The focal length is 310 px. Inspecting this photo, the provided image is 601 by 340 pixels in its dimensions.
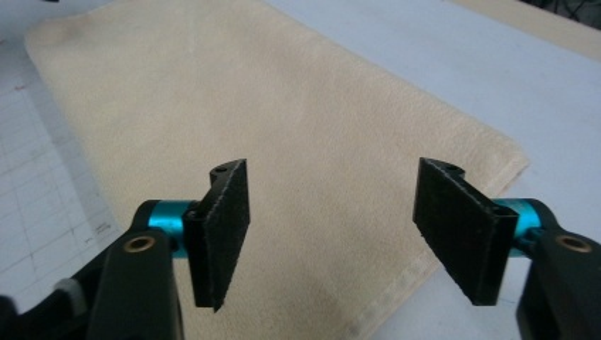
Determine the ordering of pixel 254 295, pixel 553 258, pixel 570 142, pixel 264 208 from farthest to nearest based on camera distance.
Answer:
pixel 570 142, pixel 264 208, pixel 254 295, pixel 553 258

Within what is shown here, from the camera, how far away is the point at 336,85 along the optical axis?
0.617ft

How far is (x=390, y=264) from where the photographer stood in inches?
5.50

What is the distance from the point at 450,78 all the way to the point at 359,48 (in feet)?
0.249

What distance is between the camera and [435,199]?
0.089m

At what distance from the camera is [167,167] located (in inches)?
6.71

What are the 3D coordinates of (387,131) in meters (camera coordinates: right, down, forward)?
(0.048, -0.022, 0.168)

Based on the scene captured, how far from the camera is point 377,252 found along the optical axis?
0.468 feet

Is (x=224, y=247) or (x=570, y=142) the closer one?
(x=224, y=247)

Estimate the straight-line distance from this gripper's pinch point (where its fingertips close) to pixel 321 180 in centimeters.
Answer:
5.4

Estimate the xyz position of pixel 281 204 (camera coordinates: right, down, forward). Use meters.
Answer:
(-0.009, 0.018, 0.164)

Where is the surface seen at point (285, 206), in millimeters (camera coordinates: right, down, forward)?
(-7, 19, 163)

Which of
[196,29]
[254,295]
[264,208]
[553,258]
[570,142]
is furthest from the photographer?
[196,29]

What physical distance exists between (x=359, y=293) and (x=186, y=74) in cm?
18.2

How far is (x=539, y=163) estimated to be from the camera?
0.183m

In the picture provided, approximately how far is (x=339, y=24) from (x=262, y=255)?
22.2 centimetres

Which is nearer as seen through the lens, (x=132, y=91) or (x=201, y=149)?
(x=201, y=149)

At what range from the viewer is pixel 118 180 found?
16.8 centimetres

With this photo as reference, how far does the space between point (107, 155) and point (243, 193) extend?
0.128 metres

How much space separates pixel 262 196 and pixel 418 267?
0.085 metres

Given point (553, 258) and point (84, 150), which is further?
point (84, 150)

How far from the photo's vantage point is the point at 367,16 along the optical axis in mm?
282

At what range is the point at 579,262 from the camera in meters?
0.058

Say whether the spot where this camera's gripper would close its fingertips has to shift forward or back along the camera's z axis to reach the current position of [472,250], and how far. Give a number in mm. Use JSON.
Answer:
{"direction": "back", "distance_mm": 40}

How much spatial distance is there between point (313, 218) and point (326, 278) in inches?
1.17

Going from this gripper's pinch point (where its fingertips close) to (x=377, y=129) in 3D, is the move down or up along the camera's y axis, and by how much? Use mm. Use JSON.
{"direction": "up", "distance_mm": 31}

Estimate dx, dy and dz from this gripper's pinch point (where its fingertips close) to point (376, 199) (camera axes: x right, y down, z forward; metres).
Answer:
(0.030, 0.006, 0.042)
